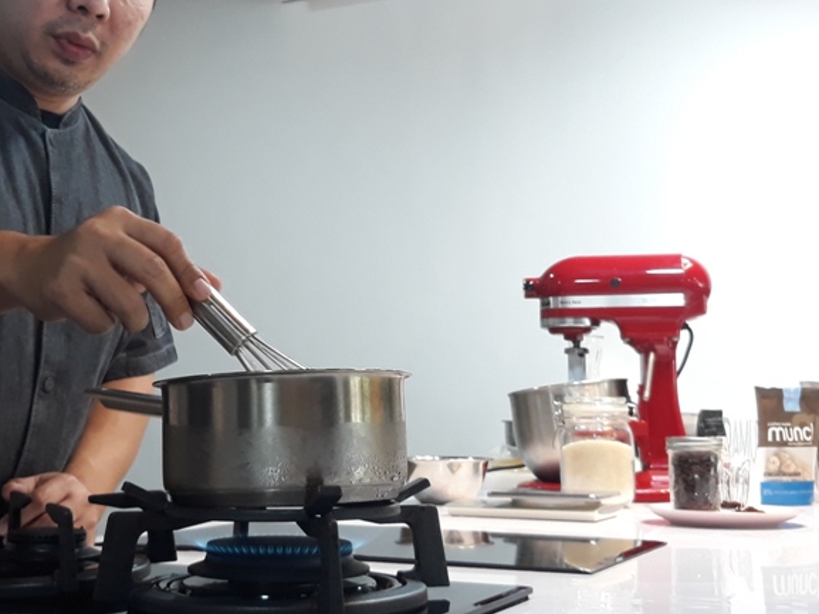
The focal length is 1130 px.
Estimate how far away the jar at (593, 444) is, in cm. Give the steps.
Edges: (606, 397), (607, 499)
Physical size: about 15.9 cm
Apparent size = sqrt((607 - 606)^2 + (499 - 397)^2) = 102 px
Distance from the camera = focal length * physical size / apparent size = 1130 * 15.9 / 102 = 176.1 cm
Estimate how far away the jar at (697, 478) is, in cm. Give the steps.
Edges: (694, 436), (694, 510)
Physical size: about 9.3 cm
Apparent size = 510 - 436 = 74 px
Distance from the camera = focal length * physical size / apparent size = 1130 * 9.3 / 74 = 142.0 cm
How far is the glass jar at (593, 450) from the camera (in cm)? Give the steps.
Edges: (600, 397), (601, 497)
Physical size: about 15.6 cm
Apparent size = sqrt((601 - 600)^2 + (497 - 397)^2) = 100 px
Distance from the camera = focal length * physical size / apparent size = 1130 * 15.6 / 100 = 176.3 cm
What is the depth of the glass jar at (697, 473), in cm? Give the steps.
Edges: (694, 436), (694, 510)
Physical size: about 9.3 cm
Apparent size = 510 - 436 = 74 px
Distance from the camera = focal length * physical size / apparent size = 1130 * 9.3 / 74 = 142.0 cm
